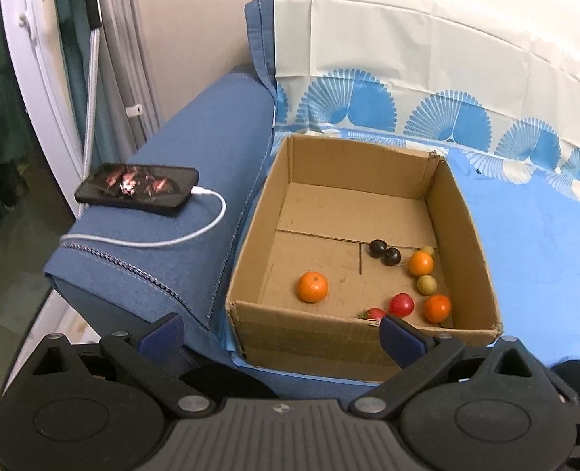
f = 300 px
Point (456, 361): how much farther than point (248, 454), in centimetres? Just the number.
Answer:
3.3
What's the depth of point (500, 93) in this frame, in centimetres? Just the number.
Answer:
60.4
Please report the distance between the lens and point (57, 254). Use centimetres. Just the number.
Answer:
25.3
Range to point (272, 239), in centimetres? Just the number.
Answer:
44.9
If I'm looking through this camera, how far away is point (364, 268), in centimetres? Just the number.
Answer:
42.0
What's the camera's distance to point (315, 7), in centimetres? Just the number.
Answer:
57.3
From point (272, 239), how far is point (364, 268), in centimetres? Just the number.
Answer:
14.1
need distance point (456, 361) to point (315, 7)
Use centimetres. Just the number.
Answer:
77.2
